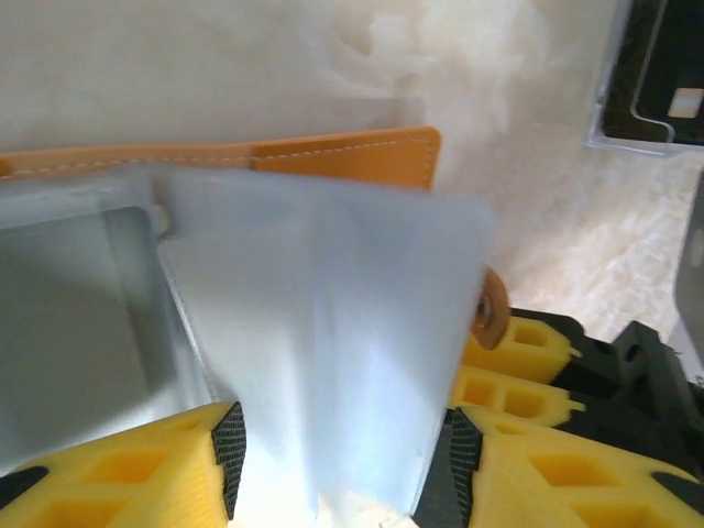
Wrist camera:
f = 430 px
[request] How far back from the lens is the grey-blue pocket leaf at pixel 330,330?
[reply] Looks like 9.8 centimetres.
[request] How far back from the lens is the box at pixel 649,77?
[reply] Looks like 16.9 centimetres.
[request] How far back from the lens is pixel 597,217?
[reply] Looks like 23.7 centimetres.
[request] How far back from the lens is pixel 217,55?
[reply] Looks like 8.7 centimetres.
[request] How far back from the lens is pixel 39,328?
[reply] Looks like 8.1 centimetres.
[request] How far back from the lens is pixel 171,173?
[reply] Looks like 8.0 centimetres.
